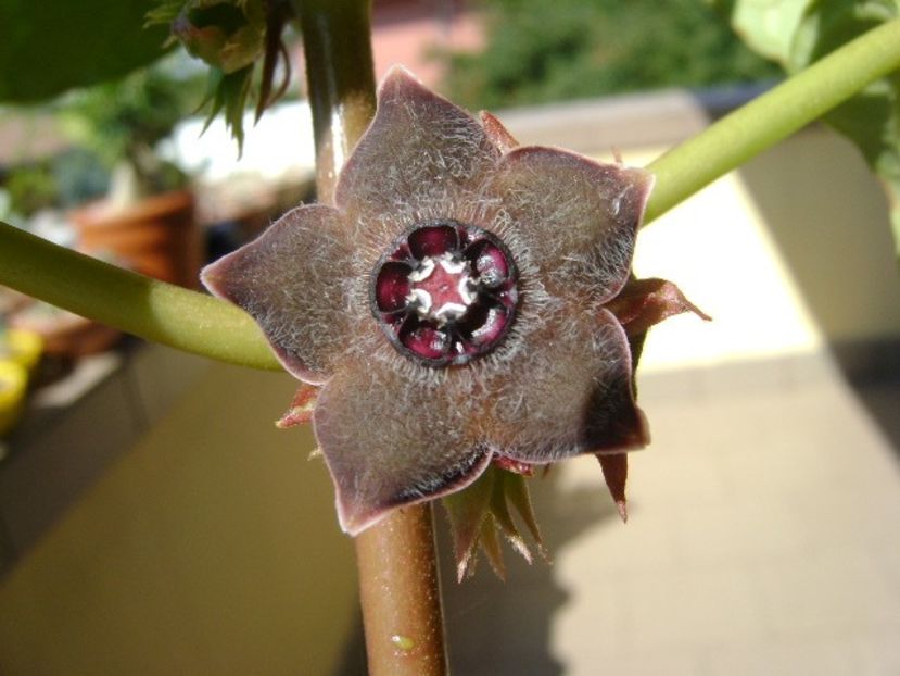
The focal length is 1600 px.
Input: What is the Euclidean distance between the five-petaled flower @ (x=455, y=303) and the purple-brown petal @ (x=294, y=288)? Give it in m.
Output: 0.010 metres
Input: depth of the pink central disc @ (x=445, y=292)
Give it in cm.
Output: 10.0 centimetres
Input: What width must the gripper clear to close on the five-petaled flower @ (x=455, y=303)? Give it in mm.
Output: 26 millimetres
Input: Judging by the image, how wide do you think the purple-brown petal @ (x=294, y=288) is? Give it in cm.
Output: 1.0 centimetres
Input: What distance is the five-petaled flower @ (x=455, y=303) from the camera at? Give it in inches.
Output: 3.9 inches
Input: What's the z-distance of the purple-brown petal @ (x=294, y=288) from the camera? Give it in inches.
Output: 3.9 inches
